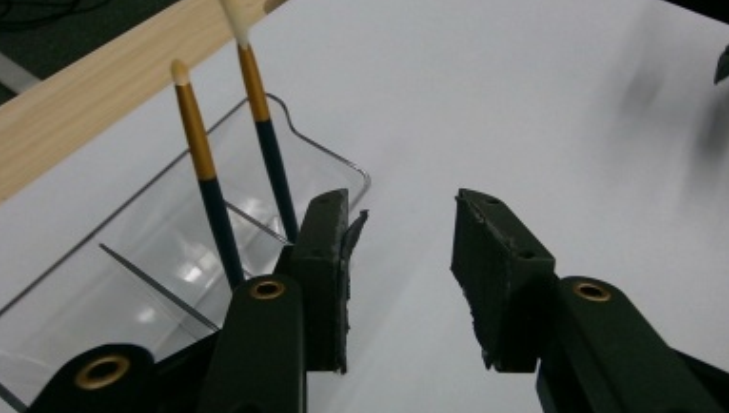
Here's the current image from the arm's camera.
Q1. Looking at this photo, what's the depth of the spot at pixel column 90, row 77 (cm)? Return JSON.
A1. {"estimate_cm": 33.1}

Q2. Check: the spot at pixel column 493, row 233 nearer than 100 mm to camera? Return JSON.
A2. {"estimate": true}

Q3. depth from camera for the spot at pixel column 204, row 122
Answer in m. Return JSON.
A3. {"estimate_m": 0.292}

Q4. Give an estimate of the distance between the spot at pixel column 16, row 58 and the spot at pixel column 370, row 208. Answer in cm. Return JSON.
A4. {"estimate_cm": 143.7}

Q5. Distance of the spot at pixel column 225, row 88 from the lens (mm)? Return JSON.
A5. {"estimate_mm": 310}

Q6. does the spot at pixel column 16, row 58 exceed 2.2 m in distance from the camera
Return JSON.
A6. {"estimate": false}

